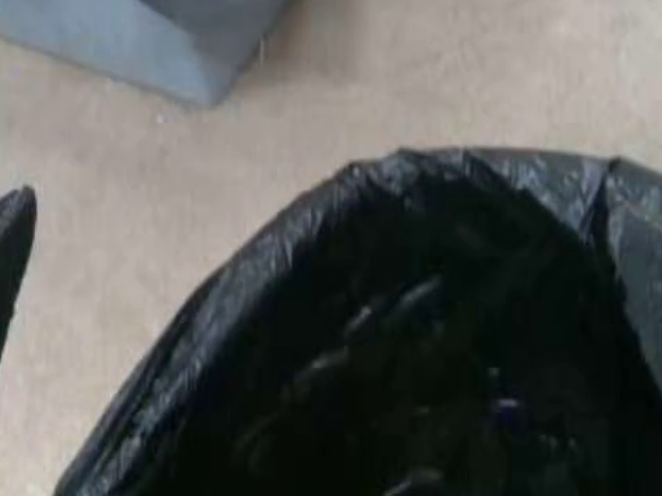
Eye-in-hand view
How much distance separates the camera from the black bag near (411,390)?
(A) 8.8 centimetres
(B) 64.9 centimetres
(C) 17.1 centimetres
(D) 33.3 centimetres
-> (D) 33.3 centimetres
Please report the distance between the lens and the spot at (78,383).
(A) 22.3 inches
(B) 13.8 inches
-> (A) 22.3 inches
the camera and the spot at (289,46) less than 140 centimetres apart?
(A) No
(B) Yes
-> (B) Yes
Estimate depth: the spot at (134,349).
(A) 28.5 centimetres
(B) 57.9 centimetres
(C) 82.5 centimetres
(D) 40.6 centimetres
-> (B) 57.9 centimetres
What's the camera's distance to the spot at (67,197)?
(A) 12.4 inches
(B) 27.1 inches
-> (B) 27.1 inches
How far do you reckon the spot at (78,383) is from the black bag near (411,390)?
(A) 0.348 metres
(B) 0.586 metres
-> (A) 0.348 metres
